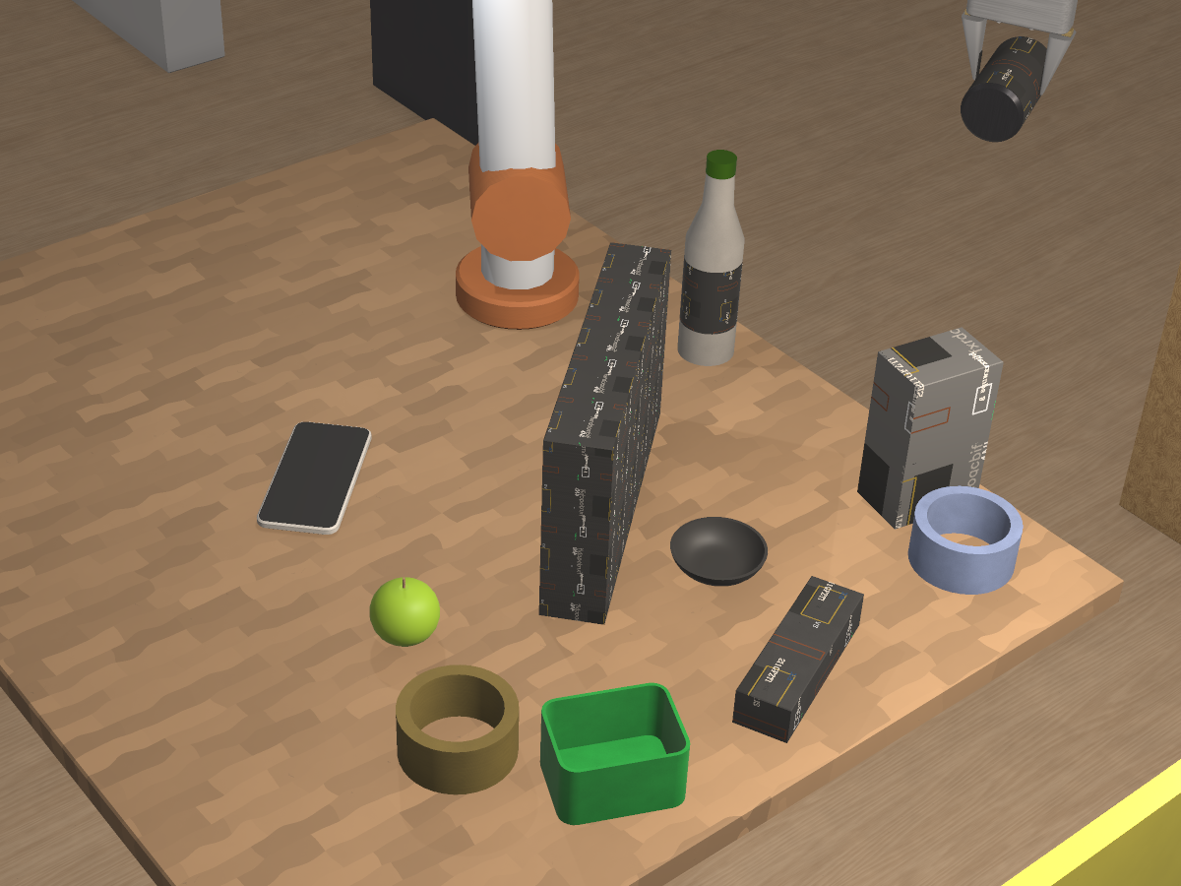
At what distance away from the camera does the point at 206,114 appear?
4150 millimetres

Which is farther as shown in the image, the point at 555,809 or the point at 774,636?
the point at 774,636

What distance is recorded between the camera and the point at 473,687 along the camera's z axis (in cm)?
161.3

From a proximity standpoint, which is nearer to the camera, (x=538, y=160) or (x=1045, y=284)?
(x=538, y=160)

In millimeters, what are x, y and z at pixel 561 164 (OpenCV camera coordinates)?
(-31, -294, 2073)

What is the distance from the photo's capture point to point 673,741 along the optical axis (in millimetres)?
1577

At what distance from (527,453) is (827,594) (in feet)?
1.189

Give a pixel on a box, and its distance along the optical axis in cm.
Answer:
(927, 421), 178.4 cm

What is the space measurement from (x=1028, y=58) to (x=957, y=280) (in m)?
1.719

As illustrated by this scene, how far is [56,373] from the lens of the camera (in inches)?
78.96

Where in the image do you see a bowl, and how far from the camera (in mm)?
[718, 550], 1812 mm

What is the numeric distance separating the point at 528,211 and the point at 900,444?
18.72 inches

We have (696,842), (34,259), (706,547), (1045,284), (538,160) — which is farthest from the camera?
(1045,284)

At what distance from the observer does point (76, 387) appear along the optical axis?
1988mm

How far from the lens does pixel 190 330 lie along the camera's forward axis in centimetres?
207.6

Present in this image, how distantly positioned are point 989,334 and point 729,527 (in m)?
1.886

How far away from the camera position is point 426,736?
5.084ft

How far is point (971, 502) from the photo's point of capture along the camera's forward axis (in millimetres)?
1826

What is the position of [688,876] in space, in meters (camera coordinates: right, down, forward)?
(0.127, 0.562, 2.545)
